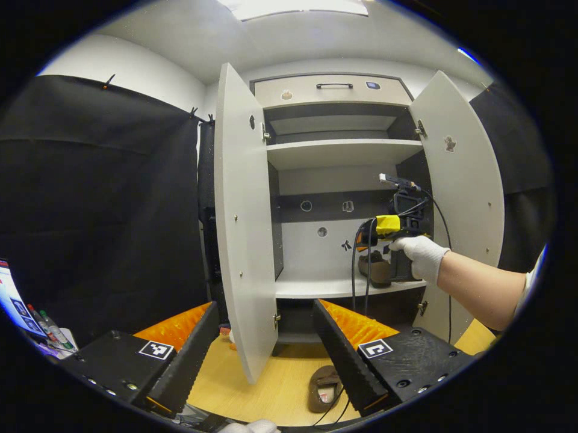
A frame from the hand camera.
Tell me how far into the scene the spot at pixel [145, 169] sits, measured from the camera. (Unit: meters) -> roughly 0.663 m
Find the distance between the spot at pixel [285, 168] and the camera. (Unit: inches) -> roughly 25.5 in
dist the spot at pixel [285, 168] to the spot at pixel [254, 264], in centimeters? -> roughly 43.6 cm
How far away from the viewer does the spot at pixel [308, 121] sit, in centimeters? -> roughly 57.6 cm
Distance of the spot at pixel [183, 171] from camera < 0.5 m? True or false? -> false
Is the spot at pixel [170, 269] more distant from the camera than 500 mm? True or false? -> true
